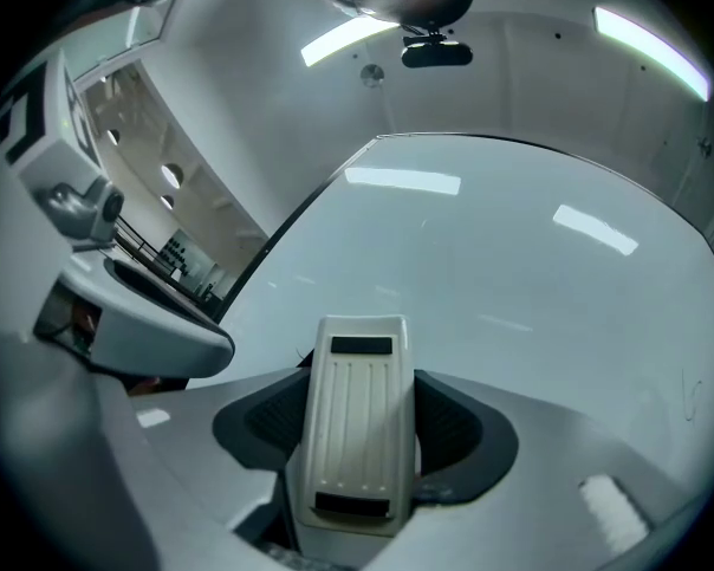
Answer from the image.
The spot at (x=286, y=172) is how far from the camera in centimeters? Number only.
205.8
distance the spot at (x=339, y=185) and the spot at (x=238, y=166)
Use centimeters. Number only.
220.6
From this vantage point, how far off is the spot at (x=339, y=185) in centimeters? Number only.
27.1
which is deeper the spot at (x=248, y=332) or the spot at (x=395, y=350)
spot at (x=248, y=332)
